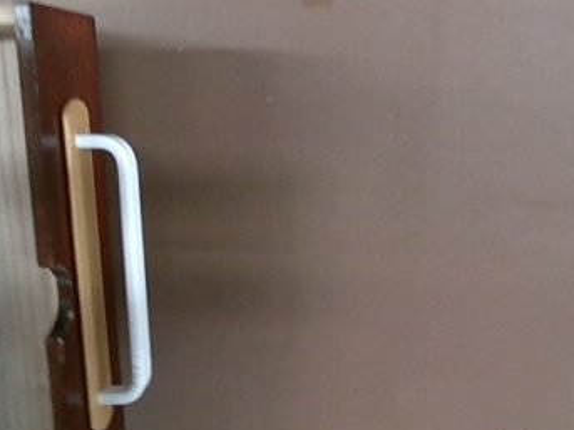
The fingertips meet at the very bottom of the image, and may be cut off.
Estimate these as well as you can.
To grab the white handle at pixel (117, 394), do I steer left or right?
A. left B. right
A
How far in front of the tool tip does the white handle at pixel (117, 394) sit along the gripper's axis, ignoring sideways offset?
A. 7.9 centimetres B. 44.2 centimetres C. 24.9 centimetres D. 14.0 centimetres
C
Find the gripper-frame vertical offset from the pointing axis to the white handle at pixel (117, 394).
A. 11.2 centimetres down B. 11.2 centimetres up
A
